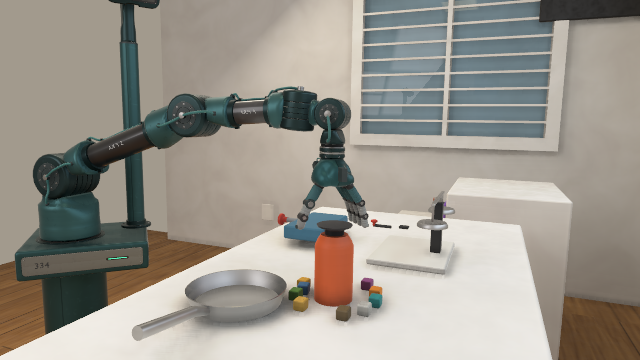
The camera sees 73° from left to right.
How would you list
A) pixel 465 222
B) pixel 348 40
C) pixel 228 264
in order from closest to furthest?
pixel 228 264 → pixel 465 222 → pixel 348 40

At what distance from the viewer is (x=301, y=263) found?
1.121m

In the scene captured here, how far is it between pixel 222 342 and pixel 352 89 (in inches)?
108.63

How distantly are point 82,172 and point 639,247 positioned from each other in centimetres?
312.9

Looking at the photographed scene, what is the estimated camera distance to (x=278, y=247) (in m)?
1.261

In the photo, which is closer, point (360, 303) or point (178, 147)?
point (360, 303)

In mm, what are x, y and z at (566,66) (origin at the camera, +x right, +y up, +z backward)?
(1583, 729, -2772)

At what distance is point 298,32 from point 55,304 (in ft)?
9.028

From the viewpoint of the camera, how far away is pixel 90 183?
49.03 inches

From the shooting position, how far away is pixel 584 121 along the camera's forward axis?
2.770 meters

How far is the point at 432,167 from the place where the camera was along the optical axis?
3164mm

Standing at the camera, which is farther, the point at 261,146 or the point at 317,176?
the point at 261,146

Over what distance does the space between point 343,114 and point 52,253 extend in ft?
2.769

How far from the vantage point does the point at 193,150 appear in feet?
12.976

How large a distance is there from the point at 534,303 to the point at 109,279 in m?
2.998

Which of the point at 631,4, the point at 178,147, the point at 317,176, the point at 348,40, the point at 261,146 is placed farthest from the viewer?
the point at 178,147

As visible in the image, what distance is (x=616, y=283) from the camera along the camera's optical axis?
9.213 feet

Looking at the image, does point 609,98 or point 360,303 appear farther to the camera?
point 609,98

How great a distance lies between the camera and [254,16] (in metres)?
3.564

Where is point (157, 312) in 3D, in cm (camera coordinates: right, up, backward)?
(-31.0, -25.3, -82.3)

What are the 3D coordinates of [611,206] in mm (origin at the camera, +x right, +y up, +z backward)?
(1870, -170, -2768)

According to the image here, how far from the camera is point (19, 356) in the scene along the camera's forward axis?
0.664 metres

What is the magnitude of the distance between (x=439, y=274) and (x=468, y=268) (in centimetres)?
9.9
